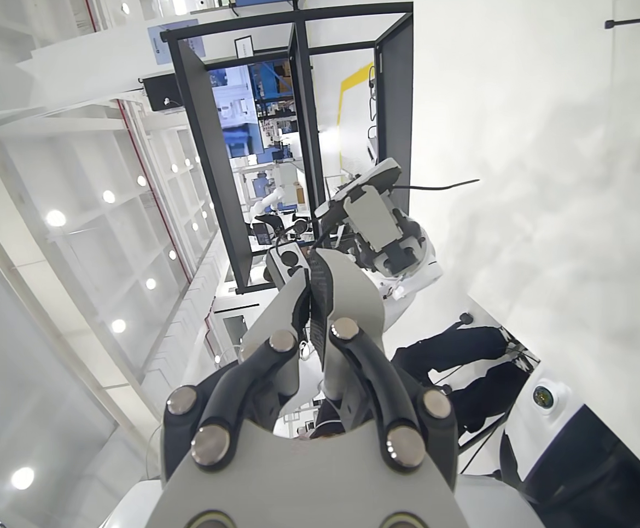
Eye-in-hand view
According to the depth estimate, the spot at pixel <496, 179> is 1.0 ft from the camera.
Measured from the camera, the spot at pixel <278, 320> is 0.3 ft away.
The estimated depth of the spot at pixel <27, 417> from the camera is 6.9 ft.
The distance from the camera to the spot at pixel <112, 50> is 7.8 ft.
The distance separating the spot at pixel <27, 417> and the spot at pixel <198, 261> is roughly 10.2 ft.
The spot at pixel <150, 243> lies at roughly 12.9 ft from the camera.
